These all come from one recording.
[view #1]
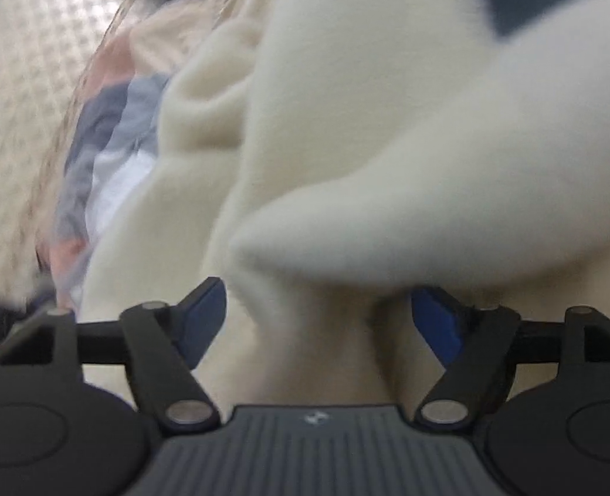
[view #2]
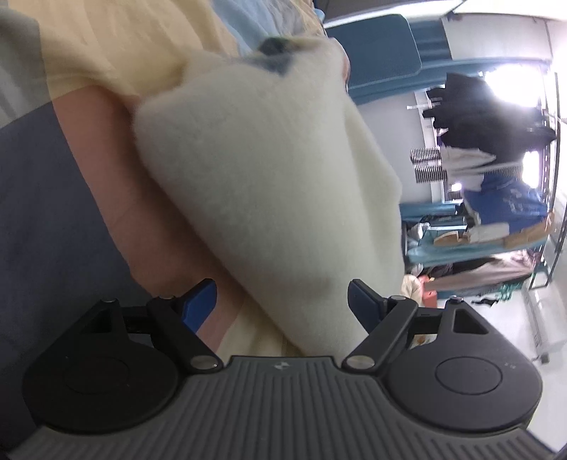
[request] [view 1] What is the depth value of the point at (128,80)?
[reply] 0.709 m
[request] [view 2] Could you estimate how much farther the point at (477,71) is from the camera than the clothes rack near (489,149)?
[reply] 0.335 m
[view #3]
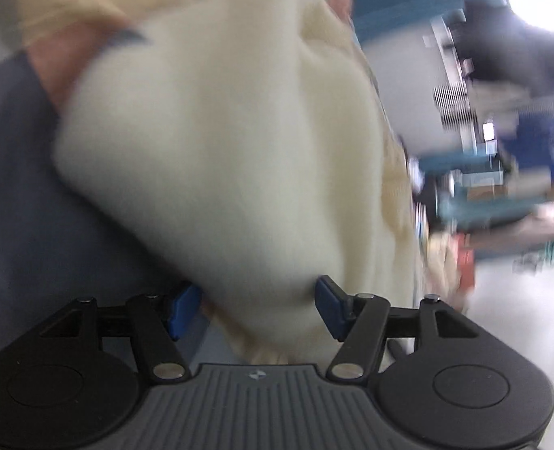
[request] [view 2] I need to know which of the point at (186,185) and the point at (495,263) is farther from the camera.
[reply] the point at (495,263)
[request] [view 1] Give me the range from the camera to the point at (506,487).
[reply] 0.046 m
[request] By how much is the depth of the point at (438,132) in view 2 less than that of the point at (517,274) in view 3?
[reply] 0.429 m
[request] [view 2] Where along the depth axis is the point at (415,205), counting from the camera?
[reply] 2.329 m
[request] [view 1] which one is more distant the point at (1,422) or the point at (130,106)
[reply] the point at (130,106)
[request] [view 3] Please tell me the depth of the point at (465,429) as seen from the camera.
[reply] 0.039 m
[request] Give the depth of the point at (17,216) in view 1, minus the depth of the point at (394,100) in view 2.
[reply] -1.109 m
